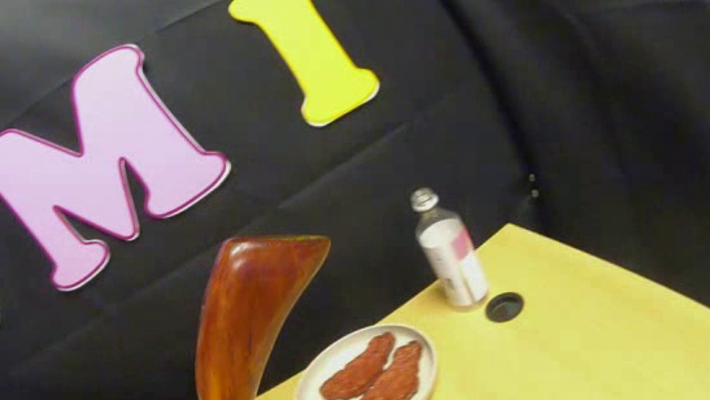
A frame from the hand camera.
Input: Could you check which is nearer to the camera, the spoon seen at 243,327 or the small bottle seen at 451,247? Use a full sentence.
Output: For the spoon seen at 243,327 versus the small bottle seen at 451,247, closer to the camera is the spoon.
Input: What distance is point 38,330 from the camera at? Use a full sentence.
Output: The depth of point 38,330 is 19.7 inches.
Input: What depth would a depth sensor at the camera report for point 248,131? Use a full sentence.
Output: The distance from the camera to point 248,131 is 24.0 inches.
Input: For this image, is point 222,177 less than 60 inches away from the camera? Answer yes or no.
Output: yes
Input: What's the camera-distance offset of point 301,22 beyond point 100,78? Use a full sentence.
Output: Relative to the camera, point 301,22 is deeper than point 100,78 by 4.5 inches.
